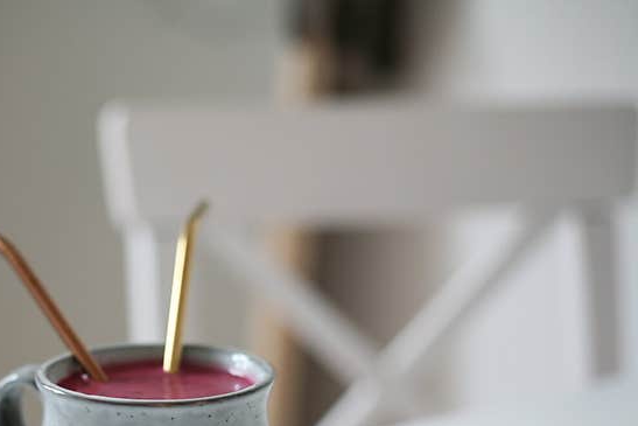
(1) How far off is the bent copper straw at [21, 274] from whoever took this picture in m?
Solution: 0.560 m.
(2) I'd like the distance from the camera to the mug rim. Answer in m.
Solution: 0.605 m.
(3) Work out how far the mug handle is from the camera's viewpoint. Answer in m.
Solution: 0.596 m.
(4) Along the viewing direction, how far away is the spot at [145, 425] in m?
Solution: 0.544 m.
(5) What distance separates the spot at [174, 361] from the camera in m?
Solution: 0.593 m.
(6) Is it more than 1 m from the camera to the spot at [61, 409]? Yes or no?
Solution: No.
